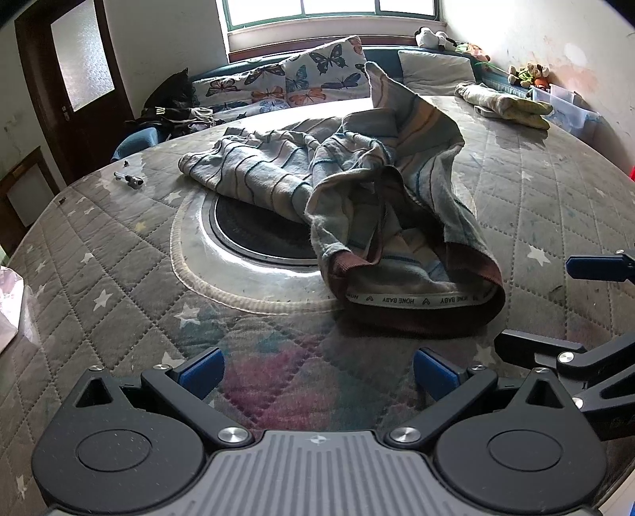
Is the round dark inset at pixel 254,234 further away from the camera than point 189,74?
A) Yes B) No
B
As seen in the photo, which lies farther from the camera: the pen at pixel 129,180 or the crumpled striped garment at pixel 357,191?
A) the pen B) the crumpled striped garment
A
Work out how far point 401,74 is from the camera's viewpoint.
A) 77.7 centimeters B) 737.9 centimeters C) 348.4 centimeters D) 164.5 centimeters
D
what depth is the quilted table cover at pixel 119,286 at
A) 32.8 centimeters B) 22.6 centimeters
B
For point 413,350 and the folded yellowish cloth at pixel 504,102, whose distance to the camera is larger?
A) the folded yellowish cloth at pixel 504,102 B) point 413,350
A
